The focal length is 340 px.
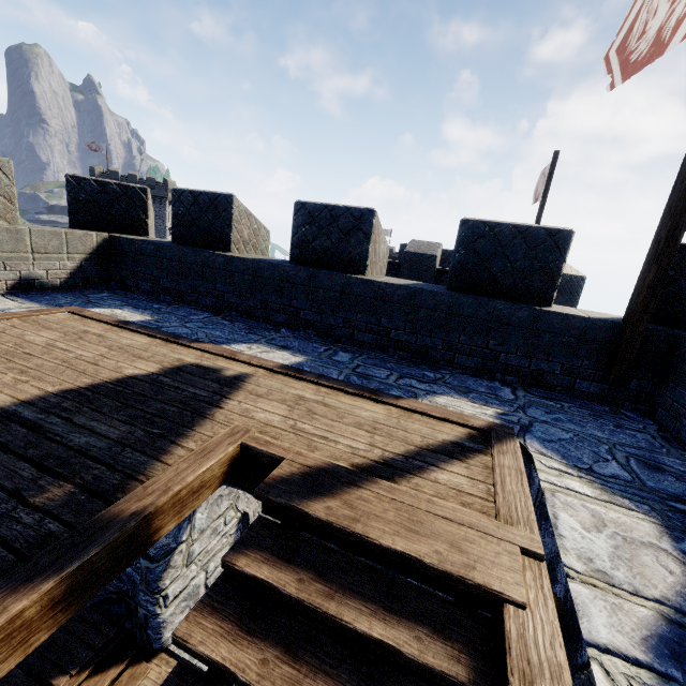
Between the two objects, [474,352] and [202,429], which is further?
[474,352]

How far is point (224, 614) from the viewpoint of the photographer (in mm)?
1607

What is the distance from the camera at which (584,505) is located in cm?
232

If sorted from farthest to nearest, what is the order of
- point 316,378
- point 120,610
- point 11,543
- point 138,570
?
point 120,610 > point 138,570 > point 316,378 > point 11,543

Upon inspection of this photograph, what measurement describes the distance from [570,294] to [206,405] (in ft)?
44.9

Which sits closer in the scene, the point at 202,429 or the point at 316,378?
the point at 202,429

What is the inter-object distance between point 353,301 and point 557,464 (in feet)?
10.7

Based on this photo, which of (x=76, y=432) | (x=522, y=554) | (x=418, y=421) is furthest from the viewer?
(x=418, y=421)

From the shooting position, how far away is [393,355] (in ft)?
16.5

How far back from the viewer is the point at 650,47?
14.8 ft

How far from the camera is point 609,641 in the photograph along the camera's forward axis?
4.81 ft

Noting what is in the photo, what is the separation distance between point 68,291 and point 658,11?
9725 mm

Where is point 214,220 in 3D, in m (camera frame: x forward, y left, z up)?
(5.98, 2.23, 2.14)

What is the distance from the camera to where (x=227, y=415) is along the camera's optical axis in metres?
2.81

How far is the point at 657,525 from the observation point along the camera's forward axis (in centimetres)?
222

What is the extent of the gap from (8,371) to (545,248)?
5835 millimetres

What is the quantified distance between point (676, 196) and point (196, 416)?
512cm

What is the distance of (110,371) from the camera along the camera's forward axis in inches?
129

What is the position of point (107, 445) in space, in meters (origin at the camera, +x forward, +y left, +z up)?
(2.25, 1.54, -0.67)

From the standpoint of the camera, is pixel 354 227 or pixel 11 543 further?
pixel 354 227

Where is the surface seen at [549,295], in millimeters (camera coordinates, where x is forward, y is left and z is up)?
(4426, -2662, 615)

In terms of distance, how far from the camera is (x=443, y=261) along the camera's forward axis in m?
23.5

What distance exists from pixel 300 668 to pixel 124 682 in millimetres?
6829
